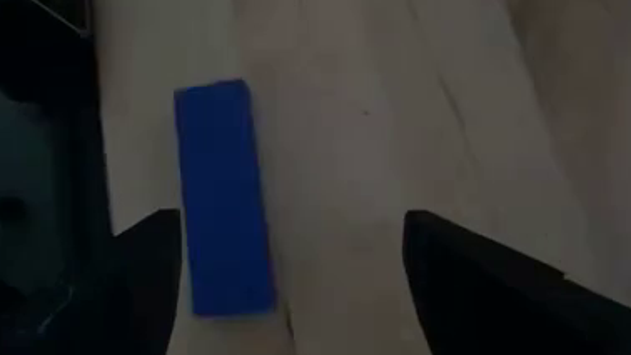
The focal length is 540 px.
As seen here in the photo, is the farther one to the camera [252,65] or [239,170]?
[252,65]

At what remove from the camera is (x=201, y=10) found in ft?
0.664

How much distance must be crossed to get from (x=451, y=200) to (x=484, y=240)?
0.293 feet

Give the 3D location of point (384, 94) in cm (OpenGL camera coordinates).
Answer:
(2.3, 2.9, -18.9)

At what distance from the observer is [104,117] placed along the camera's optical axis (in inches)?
7.77

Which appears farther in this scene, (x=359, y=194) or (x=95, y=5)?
(x=95, y=5)

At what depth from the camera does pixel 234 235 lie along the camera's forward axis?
0.169 metres

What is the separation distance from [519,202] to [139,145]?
0.130 meters

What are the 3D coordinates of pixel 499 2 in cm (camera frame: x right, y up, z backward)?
(6.3, 6.1, -19.3)

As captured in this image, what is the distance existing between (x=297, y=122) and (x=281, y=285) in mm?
56

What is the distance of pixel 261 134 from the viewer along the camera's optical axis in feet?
0.624

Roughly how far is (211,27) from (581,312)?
0.166 meters

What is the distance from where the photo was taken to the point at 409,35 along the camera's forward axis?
0.632 feet

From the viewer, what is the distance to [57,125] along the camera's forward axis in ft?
0.646

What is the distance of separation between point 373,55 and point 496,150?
52 mm

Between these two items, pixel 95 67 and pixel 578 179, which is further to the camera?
pixel 95 67

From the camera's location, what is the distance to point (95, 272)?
7.2cm

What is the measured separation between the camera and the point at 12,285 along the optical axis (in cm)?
18.6

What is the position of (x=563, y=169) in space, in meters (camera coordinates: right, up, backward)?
(0.076, 0.003, -0.180)

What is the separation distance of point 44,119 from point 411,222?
156mm

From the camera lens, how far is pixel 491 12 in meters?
0.192
